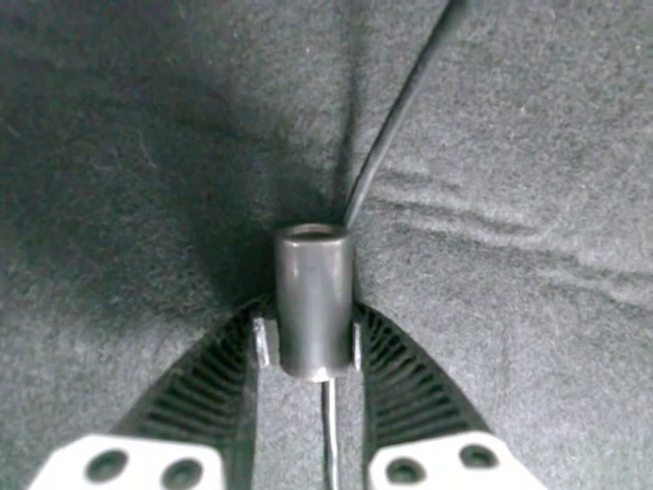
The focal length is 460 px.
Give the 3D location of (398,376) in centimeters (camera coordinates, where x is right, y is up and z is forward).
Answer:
(1.6, -2.9, 9.6)

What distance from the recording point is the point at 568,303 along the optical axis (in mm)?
141

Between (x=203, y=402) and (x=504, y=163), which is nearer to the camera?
(x=203, y=402)

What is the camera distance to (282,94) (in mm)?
120

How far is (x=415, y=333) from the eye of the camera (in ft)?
0.444

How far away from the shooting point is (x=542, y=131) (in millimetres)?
131

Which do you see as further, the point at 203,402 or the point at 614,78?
the point at 614,78

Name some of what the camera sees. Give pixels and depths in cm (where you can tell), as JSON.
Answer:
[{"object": "black cable", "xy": [400, 102]}, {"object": "upright dark sleeve", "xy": [311, 296], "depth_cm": 10.9}]

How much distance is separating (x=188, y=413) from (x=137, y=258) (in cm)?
5.1

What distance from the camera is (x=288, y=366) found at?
11.6 centimetres

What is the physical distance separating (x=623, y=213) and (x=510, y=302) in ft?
0.140

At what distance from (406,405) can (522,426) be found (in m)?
0.078

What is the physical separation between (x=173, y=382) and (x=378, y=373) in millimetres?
42

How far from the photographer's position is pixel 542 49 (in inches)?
5.00

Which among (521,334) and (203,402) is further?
(521,334)

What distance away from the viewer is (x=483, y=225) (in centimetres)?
13.3

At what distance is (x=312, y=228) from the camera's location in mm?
116

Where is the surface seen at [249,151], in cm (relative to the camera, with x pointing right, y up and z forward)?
(-1.9, 2.3, 12.1)
